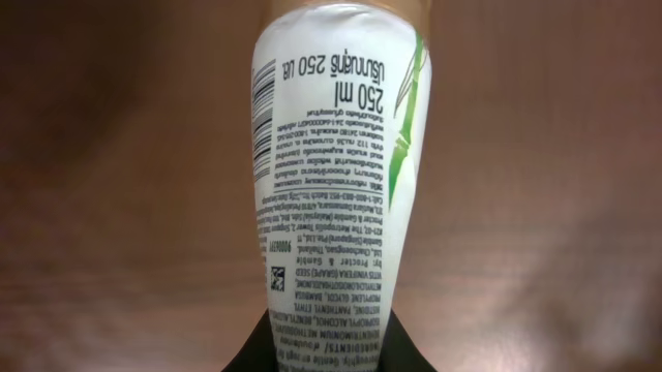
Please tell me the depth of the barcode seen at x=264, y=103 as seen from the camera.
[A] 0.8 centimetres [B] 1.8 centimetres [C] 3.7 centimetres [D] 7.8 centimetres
D

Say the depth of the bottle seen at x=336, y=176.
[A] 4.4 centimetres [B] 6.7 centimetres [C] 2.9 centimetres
B

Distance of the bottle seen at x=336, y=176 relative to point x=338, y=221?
0.9 centimetres.

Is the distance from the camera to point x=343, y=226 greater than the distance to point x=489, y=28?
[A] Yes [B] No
B

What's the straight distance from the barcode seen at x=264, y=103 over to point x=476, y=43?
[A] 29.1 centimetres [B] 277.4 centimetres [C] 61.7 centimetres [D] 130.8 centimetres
A

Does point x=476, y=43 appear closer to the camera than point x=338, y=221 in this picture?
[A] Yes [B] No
B

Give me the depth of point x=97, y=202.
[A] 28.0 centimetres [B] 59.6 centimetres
A

